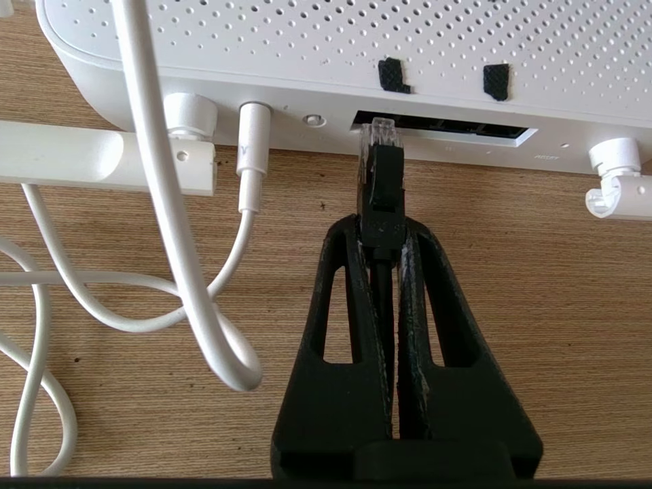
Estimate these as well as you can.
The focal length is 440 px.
Is the spot at (225,233) nearer than 0.058m to the camera or not? Answer yes or no.
Answer: no
What distance separates the router @ (380,41) from the camera?
Answer: ~0.124m
Estimate the distance that separates the router @ (380,41) and the spot at (447,115).
Answer: ~0.028m
Tell me the distance from the camera to the spot at (648,136).
Answer: ~0.139m
I'm checking: the spot at (618,176) further than 0.07m from the camera? Answer yes or no.
Answer: yes
distance the spot at (140,453) and the spot at (45,400)
Answer: ~0.030m
For this image, is the spot at (45,400) less than 0.06m away from the camera? Answer yes or no.
Answer: no
If you stretched a string from the spot at (618,176) straight to the spot at (415,25), how long would it be?
Answer: ~0.081m
